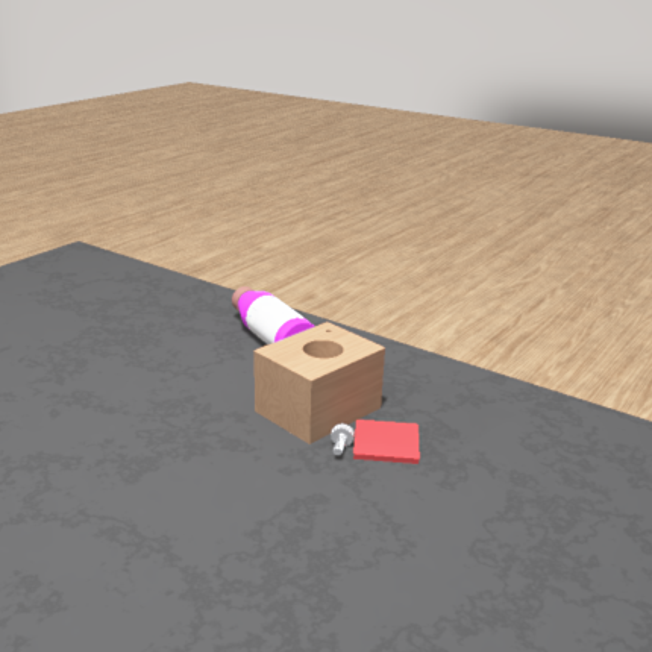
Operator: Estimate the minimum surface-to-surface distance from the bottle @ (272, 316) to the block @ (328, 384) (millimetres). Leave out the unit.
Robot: 44
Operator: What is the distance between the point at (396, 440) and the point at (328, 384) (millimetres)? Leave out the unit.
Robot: 77
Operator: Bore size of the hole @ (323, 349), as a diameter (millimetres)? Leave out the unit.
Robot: 37
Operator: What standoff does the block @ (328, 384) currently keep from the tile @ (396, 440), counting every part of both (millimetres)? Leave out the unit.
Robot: 5
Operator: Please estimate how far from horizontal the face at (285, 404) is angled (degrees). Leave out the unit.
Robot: 90
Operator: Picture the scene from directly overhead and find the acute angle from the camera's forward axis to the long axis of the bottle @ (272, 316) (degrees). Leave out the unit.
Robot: 32
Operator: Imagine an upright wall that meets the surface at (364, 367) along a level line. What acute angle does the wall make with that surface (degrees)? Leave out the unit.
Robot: 1
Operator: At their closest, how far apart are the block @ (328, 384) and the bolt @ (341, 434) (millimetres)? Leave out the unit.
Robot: 9
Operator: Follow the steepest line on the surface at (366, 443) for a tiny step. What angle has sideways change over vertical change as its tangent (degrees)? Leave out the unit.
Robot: 90
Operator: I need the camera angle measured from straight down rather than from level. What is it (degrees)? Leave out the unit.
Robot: 65
